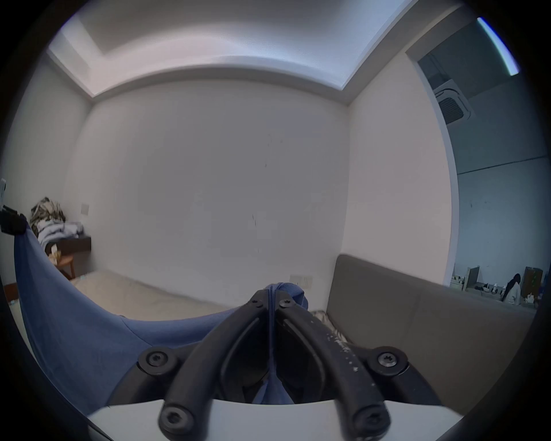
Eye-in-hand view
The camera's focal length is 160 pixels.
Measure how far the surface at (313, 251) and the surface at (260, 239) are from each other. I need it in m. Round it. 0.40 m
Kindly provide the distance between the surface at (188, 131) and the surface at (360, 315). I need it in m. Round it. 1.71 m
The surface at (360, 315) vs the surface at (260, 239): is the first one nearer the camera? yes
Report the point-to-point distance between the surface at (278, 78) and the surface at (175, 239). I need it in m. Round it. 1.56 m
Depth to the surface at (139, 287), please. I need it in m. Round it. 0.89 m
